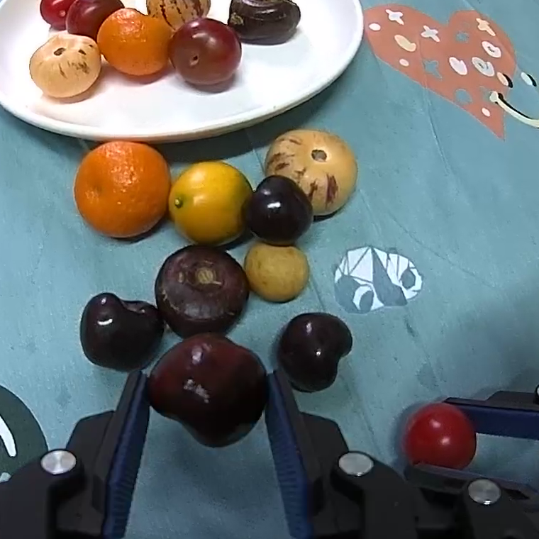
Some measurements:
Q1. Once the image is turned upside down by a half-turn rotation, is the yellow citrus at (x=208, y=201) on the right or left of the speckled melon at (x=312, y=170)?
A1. Right.

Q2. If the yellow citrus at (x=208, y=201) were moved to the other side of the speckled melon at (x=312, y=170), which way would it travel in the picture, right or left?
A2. Right.

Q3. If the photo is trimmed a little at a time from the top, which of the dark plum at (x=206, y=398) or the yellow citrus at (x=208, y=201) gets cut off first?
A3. The yellow citrus.

